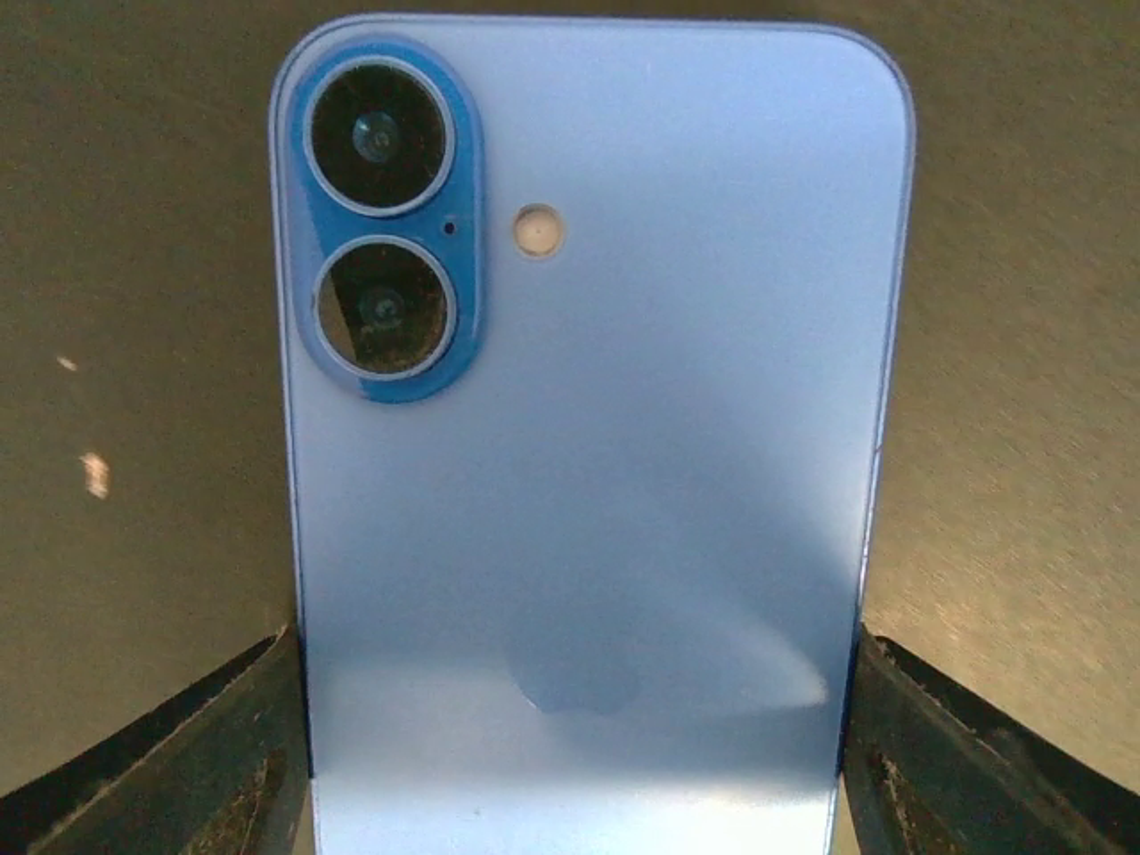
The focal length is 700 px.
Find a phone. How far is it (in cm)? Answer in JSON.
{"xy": [588, 447], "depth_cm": 8.0}
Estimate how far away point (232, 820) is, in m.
0.079
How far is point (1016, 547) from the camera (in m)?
0.099
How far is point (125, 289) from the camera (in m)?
0.087
